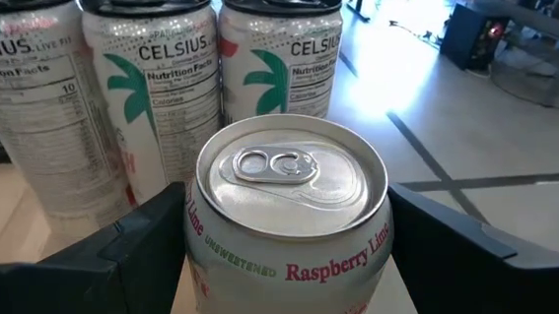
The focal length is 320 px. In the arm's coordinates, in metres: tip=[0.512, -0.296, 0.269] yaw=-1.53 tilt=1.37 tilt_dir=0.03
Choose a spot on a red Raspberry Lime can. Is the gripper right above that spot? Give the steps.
Red Raspberry Lime can: pixel (290, 181)
Spot straight below the gripper: (294, 201)
Offset right in the image ≈ -0.005 m
Offset up in the image ≈ -0.013 m (as if seen from straight overhead; perspective puts the point's pixel above the landing spot)
Image right, in the arm's axes = (cos(yaw), sin(yaw)) = (cos(-1.53), sin(-1.53)) = (0.041, -0.999)
Image up, in the arm's axes = (-sin(yaw), cos(yaw)) = (0.999, 0.041)
Move = offset right × image right + offset up × image up = -0.005 × (0.041, -0.999) + (-0.013) × (0.999, 0.041) = (-0.013, 0.004) m
Target = tip + move = (0.512, -0.296) + (-0.013, 0.004) = (0.499, -0.292) m
Distance to move = √((-0.013)² + 0.004²) = 0.014 m
Lined up (within 0.02 m)? 0.014 < 0.02, so yes
